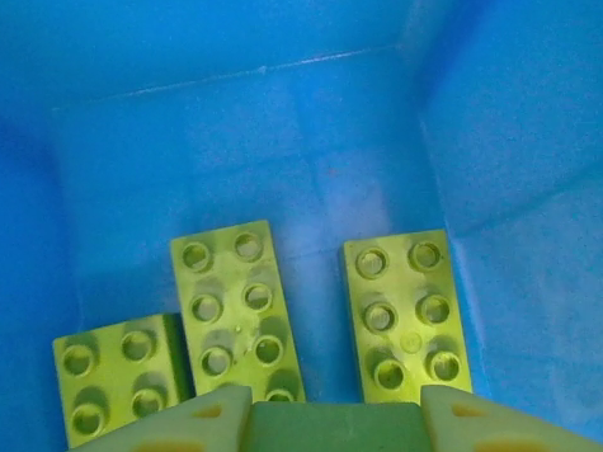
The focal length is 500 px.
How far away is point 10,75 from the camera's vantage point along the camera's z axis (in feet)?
0.482

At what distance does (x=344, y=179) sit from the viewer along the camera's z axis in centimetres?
17.1

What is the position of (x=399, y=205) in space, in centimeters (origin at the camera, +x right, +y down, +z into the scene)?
(3.4, -0.7, 16.9)

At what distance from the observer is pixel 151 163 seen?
17.1 centimetres

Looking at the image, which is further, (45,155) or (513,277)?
(45,155)

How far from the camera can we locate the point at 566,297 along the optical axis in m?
0.106

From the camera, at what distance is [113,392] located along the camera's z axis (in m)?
0.138

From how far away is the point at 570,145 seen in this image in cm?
9.5

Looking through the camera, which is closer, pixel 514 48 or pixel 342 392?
pixel 514 48

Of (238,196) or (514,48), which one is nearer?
(514,48)

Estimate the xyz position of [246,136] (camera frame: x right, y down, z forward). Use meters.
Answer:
(-0.019, -0.031, 0.173)

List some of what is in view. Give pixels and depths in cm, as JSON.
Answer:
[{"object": "held green brick", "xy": [329, 436], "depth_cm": 7.2}]

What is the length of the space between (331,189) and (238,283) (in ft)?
0.152

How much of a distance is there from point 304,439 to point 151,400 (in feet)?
0.264

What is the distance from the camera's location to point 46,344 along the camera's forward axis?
0.141 meters

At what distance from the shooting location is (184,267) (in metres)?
0.149

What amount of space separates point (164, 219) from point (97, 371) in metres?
0.053

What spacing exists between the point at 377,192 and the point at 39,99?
4.47 inches
